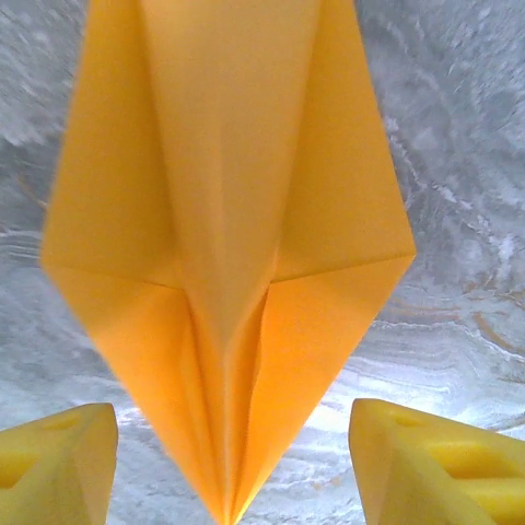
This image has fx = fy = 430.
Tell me whether the hand should shift up or down, as the wrist camera sees it, to point at the orange-yellow paper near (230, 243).
up
would 0.9 in of forward travel leave the gripper short of the orange-yellow paper
yes
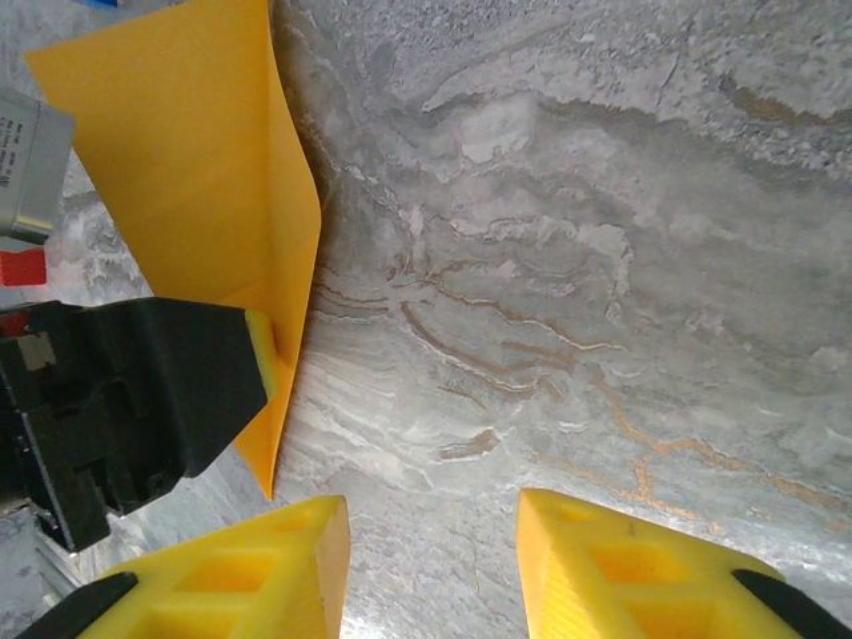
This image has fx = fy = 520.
Tell me whether the hand should shift up or down, as the wrist camera sees it, to point at the orange-yellow paper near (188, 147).
up
would 10 in of forward travel leave the gripper short of the orange-yellow paper
no
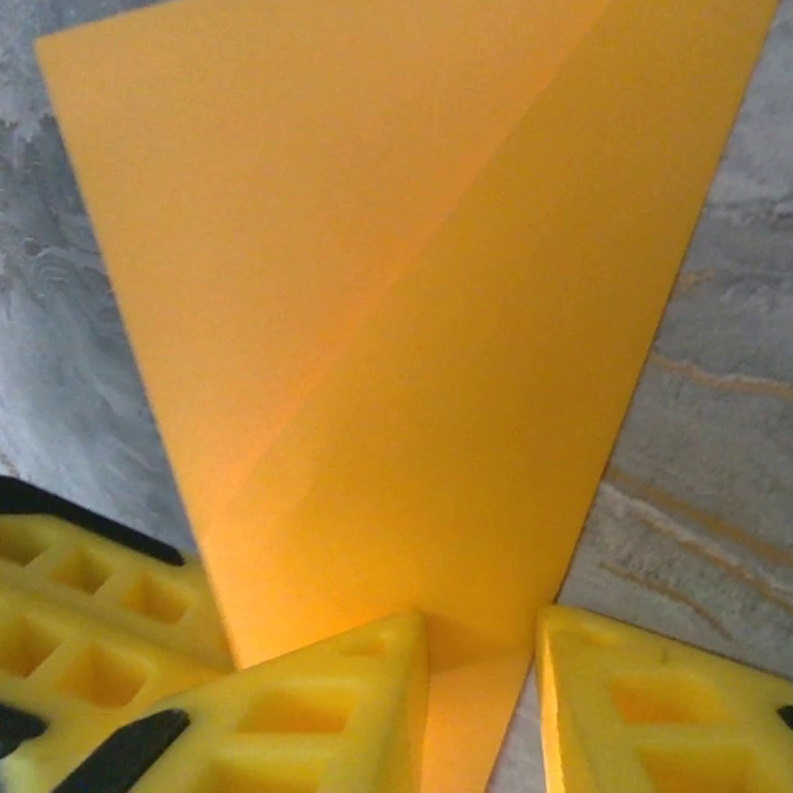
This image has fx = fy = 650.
Tell me whether the hand should shift up or down, as the wrist camera sees it, to point at the orange-yellow paper near (398, 306).
up
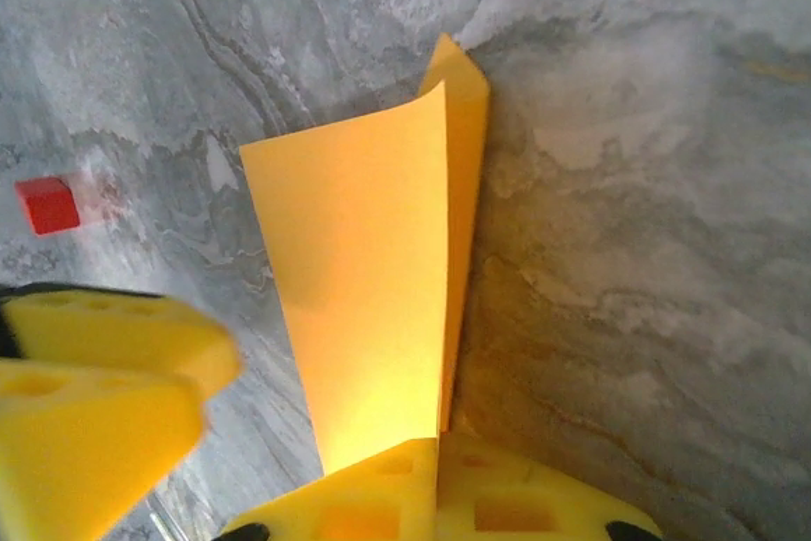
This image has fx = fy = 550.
Tell me whether the hand should shift up or down, as the wrist camera sees it, to point at the orange-yellow paper near (365, 200).
up
